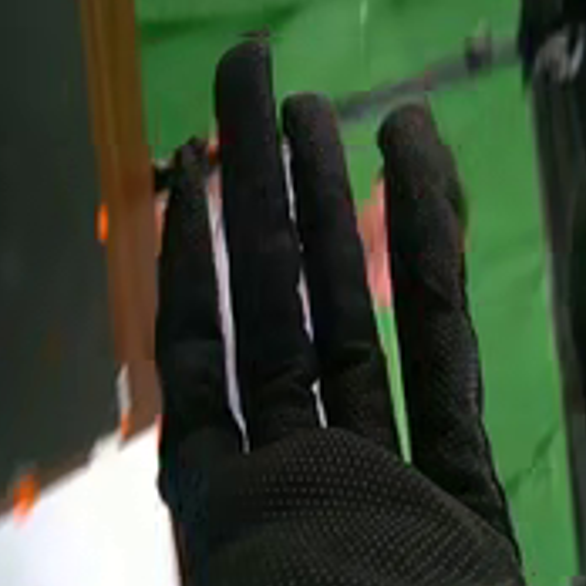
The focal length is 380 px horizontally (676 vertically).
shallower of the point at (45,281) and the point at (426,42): the point at (45,281)
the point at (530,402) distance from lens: 95.9 cm
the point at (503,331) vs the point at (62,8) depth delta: 62.1 cm
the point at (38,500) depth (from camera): 23.2 cm
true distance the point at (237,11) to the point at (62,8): 48.5 cm
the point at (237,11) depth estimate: 75.8 cm
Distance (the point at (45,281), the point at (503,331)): 97.6 cm
